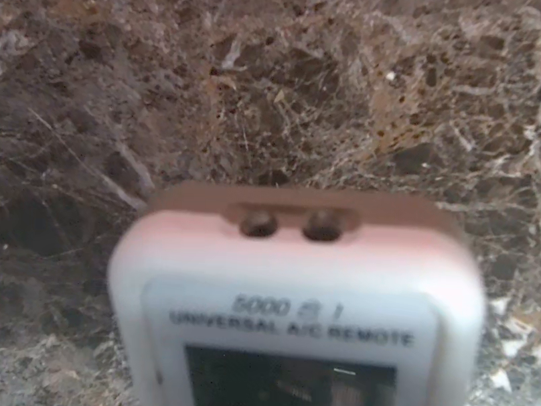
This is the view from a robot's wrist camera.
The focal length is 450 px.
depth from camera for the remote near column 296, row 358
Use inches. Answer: Estimated at 2.3 inches.
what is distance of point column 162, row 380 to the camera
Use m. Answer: 0.065 metres.
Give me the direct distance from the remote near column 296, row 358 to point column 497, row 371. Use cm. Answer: 11.8 centimetres
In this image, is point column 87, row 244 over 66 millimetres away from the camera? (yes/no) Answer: Yes
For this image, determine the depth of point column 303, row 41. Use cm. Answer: 14.7 centimetres, roughly.
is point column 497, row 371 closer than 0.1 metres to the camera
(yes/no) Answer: No
